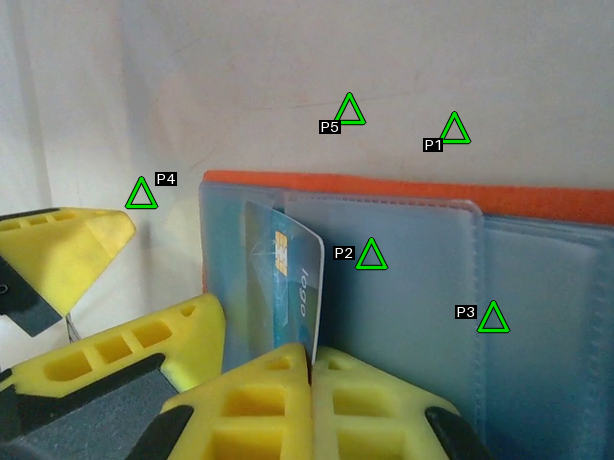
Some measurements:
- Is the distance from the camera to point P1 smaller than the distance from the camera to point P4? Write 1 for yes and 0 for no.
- 1
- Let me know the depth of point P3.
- ~2.6 in.
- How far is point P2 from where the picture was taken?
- ~3.4 in.
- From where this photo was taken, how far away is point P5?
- ~3.5 in.
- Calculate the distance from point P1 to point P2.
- ~1.3 in.
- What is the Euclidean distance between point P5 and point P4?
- ~6.5 in.
